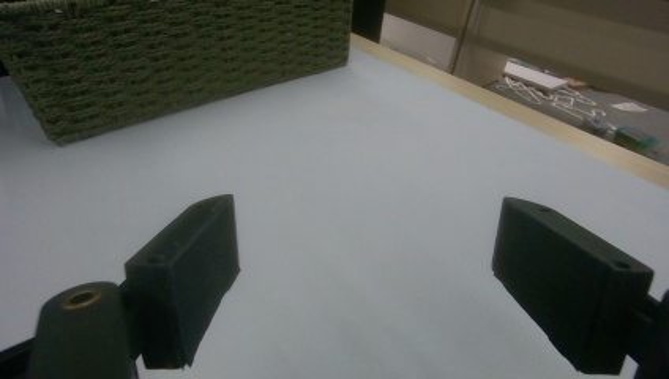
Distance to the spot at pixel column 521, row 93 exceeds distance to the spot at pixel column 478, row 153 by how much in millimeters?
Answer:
Around 1651 millimeters
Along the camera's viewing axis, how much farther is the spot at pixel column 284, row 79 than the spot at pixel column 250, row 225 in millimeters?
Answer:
Around 189 millimeters
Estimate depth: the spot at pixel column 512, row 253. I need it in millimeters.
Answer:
Around 92 millimeters
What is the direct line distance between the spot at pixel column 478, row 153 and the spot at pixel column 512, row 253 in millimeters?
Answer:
Around 289 millimeters
